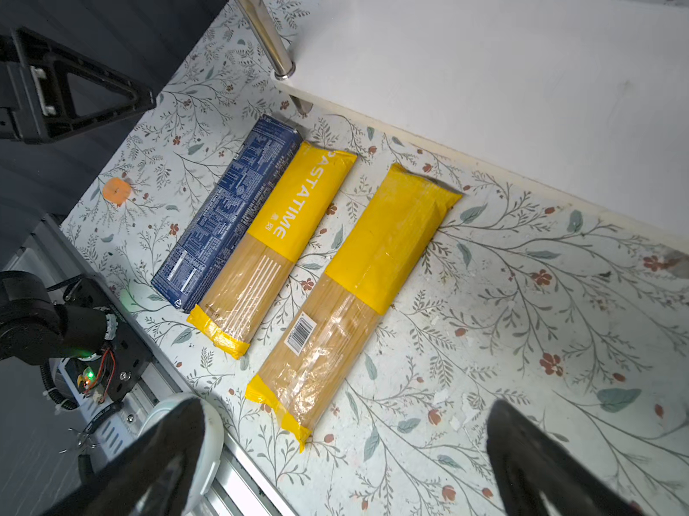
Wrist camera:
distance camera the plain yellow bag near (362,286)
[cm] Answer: Roughly 30.6 cm.
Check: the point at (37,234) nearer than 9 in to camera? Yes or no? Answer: No.
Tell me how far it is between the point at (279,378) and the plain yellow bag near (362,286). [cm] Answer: Roughly 12.7 cm.
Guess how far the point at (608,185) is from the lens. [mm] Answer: Roughly 232 mm.
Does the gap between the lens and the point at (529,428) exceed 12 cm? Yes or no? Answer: No.
